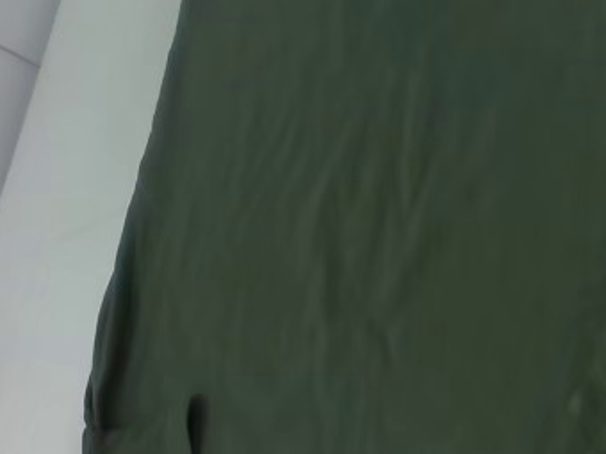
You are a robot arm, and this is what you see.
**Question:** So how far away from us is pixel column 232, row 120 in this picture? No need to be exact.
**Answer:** approximately 657 mm

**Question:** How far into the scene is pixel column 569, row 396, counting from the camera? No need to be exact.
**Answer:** approximately 363 mm

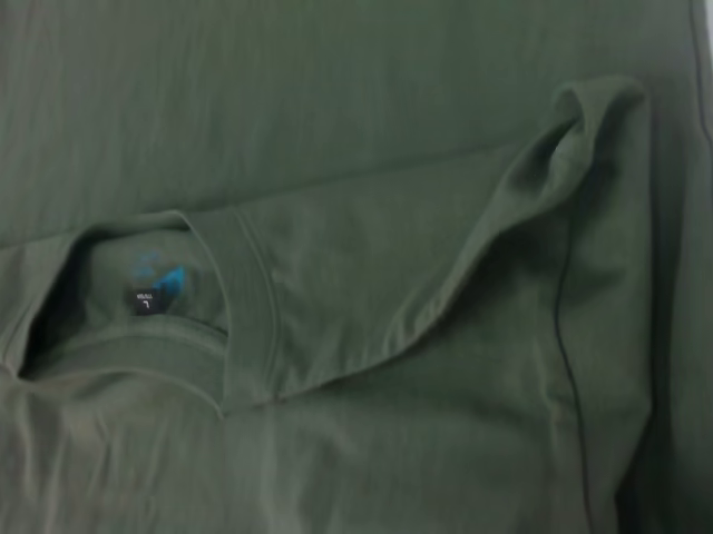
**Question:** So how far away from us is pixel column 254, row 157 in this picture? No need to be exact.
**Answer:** approximately 337 mm

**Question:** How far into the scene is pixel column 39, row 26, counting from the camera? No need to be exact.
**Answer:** approximately 503 mm

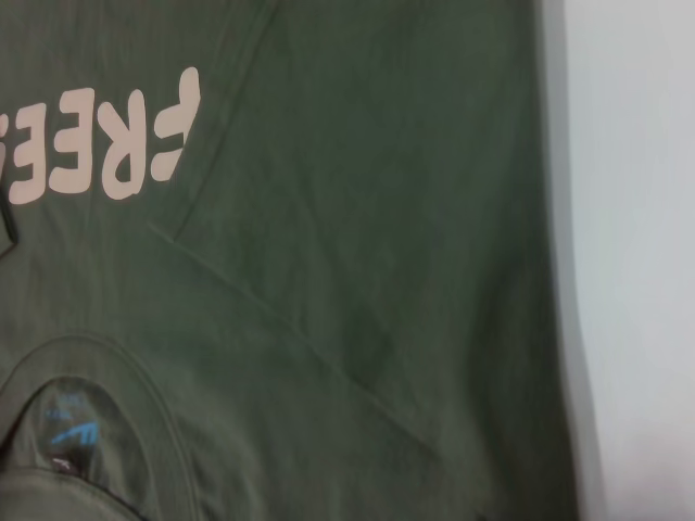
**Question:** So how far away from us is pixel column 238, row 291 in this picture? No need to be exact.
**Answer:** approximately 270 mm

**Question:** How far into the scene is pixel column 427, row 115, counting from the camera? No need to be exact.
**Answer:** approximately 224 mm

